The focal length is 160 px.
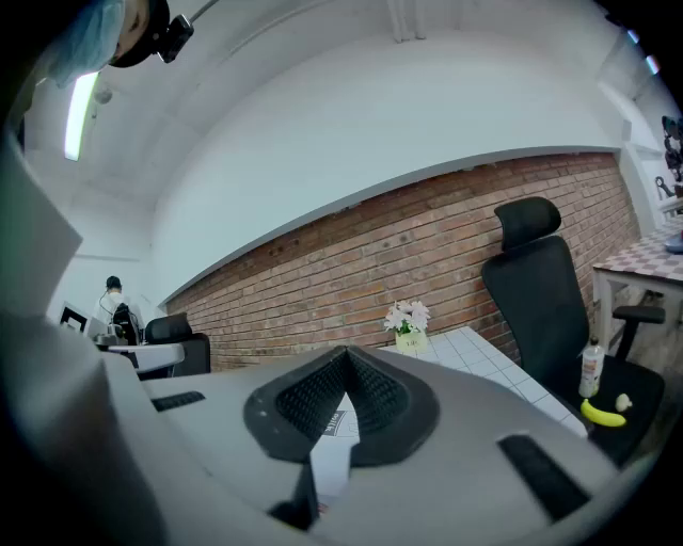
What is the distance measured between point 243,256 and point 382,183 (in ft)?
3.264

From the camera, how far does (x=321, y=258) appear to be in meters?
0.833

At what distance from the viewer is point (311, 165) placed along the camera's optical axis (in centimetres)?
70.9

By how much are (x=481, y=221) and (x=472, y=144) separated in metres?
0.349

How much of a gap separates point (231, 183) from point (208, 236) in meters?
0.410

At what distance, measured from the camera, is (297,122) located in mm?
753

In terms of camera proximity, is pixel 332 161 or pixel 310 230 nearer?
pixel 332 161

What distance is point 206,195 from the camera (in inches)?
39.19

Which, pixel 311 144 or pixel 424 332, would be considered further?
pixel 311 144

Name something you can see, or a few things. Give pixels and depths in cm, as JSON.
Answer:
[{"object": "flowers", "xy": [406, 317], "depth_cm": 53.5}]

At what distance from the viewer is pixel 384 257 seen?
733 millimetres

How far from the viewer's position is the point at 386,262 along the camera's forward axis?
730mm

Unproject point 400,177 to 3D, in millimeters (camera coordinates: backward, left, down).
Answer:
(-600, -235, -385)

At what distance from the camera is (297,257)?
88.3 centimetres

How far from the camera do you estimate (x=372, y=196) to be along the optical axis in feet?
2.330

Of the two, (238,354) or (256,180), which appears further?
(238,354)

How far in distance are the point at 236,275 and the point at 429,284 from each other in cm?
122.7

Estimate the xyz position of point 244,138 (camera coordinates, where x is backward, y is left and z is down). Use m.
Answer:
(-0.882, 0.733, -0.974)
